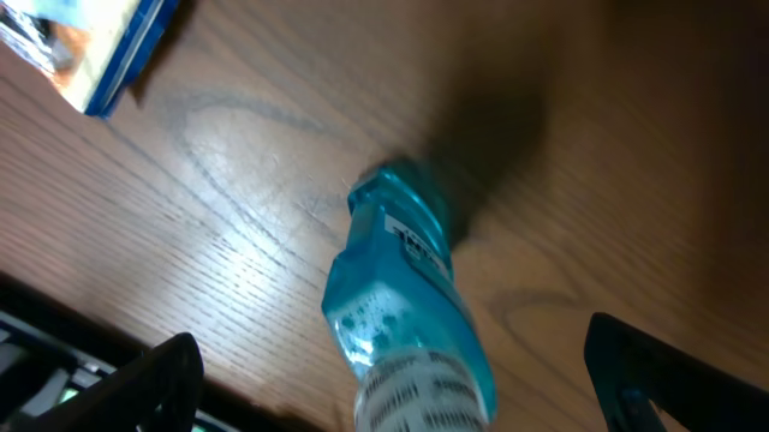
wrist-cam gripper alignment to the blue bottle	right: 0.005 m and up: 0.001 m
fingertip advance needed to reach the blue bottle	0.016 m
